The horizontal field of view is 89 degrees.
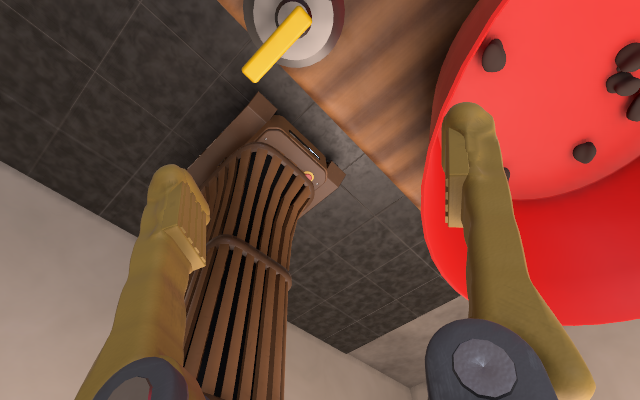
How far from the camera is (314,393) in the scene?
1831 mm

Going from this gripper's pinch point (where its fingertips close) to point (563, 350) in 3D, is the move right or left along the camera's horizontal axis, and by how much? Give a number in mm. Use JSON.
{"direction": "right", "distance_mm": 42}

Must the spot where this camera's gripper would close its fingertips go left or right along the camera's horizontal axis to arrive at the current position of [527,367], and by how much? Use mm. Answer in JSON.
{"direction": "right", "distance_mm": 35}

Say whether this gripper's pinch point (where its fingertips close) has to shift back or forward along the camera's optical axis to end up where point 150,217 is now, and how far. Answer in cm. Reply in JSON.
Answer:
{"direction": "back", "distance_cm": 2.1}

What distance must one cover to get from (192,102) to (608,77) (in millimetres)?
1166

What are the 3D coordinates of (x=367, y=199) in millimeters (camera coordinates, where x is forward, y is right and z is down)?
(1484, 218, -2)

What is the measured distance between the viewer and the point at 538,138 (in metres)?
0.41

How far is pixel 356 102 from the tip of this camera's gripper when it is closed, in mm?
269

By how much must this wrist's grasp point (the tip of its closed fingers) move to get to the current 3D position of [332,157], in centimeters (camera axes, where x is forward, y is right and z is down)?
(121.4, 5.4, -16.2)

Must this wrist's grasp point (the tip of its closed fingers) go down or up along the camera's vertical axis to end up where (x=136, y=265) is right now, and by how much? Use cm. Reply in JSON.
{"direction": "down", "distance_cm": 3.4}

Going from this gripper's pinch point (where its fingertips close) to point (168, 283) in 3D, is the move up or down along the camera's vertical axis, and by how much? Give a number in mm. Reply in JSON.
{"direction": "down", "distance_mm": 39}

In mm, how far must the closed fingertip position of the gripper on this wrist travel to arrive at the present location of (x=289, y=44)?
159

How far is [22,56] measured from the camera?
1.08 meters

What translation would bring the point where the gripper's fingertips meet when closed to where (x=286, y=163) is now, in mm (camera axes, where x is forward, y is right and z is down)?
(974, -112, -110)

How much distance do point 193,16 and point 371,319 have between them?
5.978 feet

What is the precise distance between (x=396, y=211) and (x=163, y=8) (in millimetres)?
1192

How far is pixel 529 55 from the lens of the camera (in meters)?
0.35

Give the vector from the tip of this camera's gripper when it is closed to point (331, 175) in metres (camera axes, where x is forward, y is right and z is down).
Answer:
(1.130, 0.047, -0.081)

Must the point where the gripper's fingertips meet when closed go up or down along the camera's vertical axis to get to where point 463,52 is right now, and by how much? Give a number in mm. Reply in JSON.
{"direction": "up", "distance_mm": 87}

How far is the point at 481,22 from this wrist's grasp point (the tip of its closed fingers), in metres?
0.17
